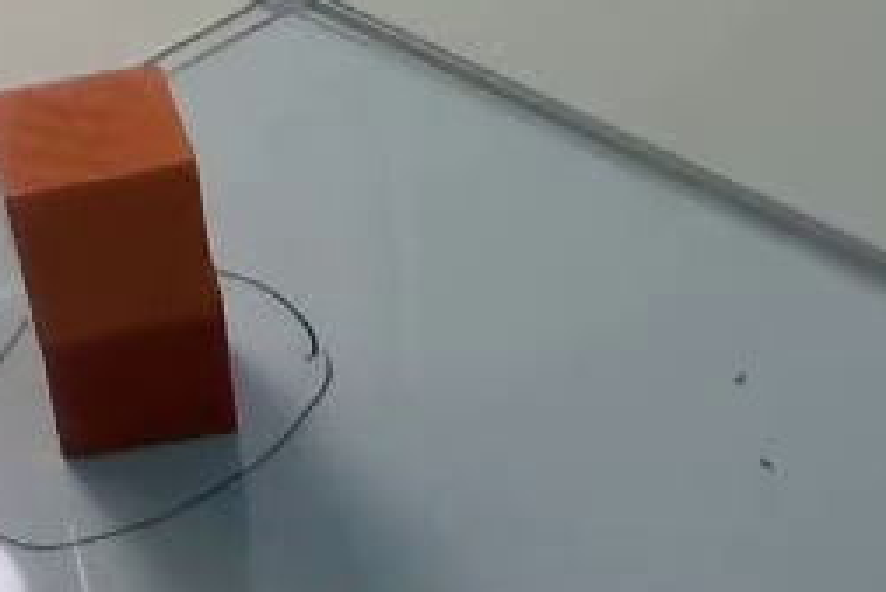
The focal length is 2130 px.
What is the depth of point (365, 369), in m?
0.641
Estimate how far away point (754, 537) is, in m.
0.587
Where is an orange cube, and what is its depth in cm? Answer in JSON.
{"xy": [96, 159], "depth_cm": 54.4}
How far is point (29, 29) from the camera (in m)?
0.799
